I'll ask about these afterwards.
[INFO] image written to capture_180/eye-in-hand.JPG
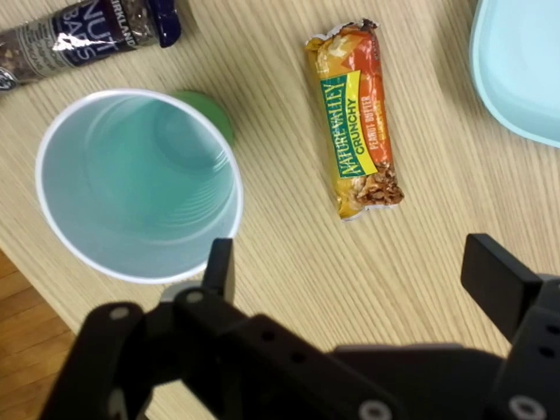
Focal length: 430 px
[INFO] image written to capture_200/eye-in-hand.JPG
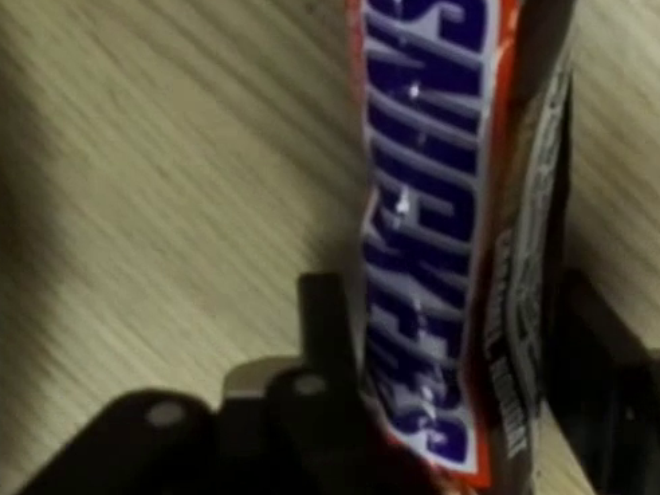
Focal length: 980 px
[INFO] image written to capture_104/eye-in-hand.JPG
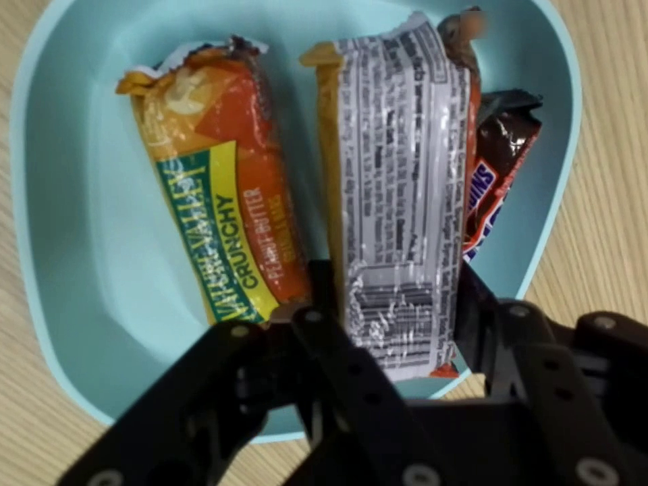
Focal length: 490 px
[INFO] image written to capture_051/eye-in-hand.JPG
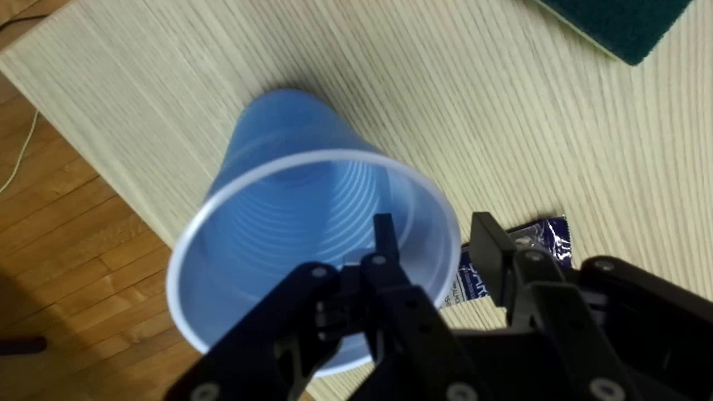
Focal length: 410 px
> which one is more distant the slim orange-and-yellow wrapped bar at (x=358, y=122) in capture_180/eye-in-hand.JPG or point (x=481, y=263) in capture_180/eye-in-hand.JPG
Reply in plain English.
the slim orange-and-yellow wrapped bar at (x=358, y=122) in capture_180/eye-in-hand.JPG
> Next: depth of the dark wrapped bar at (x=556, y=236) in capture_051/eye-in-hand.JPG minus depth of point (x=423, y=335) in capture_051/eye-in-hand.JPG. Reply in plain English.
by 0.176 meters
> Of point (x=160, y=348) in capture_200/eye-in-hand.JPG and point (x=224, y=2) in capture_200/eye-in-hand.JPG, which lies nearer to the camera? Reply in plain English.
Point (x=224, y=2) in capture_200/eye-in-hand.JPG is in front.
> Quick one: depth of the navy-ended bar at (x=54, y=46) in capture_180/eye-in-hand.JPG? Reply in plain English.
0.252 meters or so.
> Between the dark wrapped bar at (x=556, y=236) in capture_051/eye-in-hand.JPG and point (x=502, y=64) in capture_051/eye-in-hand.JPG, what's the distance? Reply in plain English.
The distance is about 0.115 meters.
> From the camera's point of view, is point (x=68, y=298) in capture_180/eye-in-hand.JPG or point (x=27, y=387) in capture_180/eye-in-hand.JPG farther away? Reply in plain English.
Point (x=27, y=387) in capture_180/eye-in-hand.JPG is farther.
